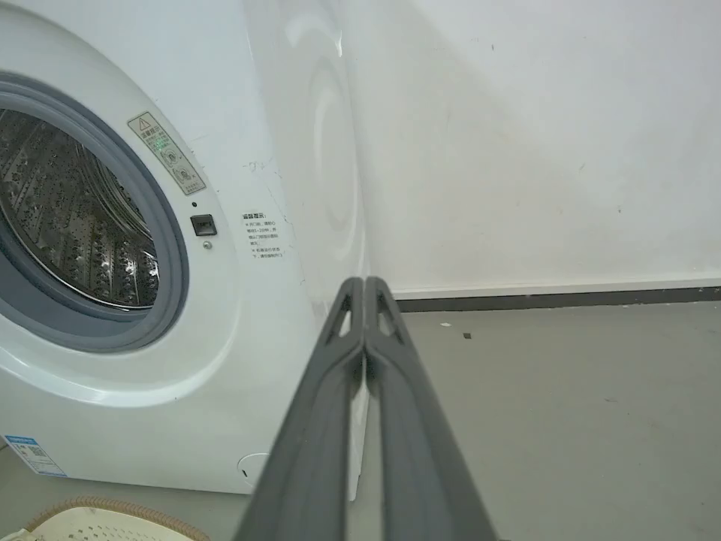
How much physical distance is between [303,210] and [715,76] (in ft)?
2.80

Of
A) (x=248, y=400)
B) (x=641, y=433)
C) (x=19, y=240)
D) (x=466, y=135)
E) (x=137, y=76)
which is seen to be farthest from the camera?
(x=466, y=135)

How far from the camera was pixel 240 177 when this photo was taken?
323 millimetres

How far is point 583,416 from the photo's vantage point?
0.67 meters

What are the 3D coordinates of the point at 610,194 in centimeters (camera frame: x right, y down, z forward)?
(54.7, -16.6, 80.4)

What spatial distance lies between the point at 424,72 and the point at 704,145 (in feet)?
1.95

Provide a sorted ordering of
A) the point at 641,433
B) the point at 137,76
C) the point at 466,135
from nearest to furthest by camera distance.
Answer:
1. the point at 137,76
2. the point at 641,433
3. the point at 466,135

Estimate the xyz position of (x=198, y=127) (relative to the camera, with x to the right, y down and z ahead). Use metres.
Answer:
(-0.136, -0.120, 0.306)

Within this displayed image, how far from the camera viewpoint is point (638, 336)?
32.45 inches

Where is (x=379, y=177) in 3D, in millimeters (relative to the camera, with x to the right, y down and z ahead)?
(42, -211, 838)

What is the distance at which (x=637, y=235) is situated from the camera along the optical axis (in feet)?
2.76

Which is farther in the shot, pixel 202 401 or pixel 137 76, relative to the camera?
pixel 202 401

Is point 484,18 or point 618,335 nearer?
point 484,18

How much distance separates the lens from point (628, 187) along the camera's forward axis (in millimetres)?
793

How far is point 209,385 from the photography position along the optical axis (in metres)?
0.46

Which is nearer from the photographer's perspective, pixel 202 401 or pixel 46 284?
pixel 202 401

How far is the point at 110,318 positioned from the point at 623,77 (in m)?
1.00

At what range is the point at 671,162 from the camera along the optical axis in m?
0.76

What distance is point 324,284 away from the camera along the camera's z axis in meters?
0.44

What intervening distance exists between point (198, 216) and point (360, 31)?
551 mm

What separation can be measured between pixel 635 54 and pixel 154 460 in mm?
1101

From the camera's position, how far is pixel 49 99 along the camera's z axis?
1.076ft

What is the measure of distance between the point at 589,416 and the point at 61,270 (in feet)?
3.06
